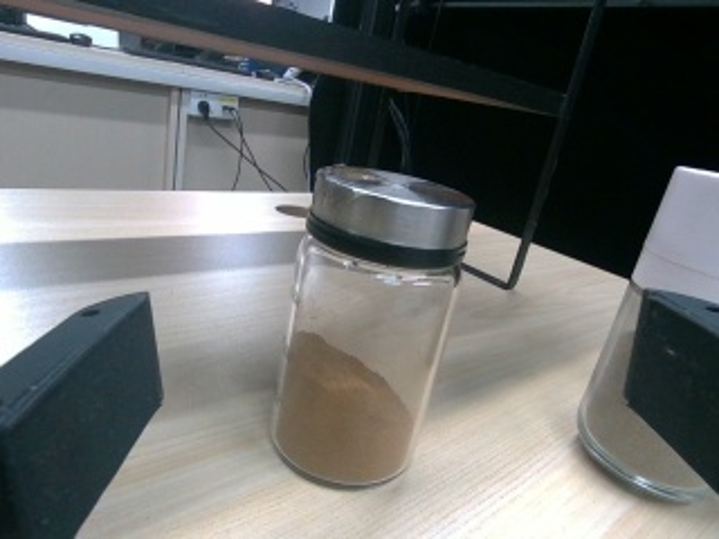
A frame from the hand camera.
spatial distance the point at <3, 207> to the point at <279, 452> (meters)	0.40
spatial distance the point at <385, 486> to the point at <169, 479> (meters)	0.09
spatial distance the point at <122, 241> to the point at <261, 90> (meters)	1.46
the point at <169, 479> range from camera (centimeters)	19
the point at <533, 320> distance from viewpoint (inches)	17
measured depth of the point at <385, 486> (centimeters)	21
